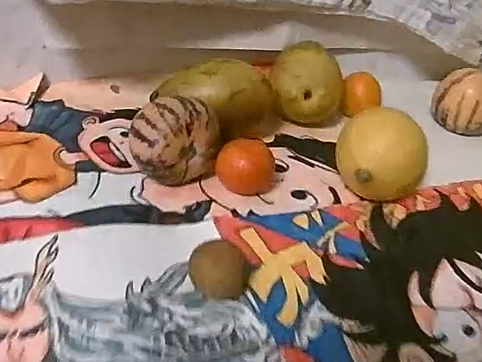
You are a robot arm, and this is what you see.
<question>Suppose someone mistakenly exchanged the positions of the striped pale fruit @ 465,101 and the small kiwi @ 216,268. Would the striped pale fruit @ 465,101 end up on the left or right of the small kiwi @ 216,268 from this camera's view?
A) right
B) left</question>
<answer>B</answer>
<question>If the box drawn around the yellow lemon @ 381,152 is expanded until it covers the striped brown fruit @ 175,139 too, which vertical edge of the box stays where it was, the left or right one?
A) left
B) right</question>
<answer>B</answer>
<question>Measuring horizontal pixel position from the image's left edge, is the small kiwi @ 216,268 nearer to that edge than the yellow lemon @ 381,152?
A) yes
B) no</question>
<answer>A</answer>
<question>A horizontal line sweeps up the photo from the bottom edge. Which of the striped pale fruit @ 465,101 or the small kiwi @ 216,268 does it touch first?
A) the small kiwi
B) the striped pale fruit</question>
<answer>A</answer>
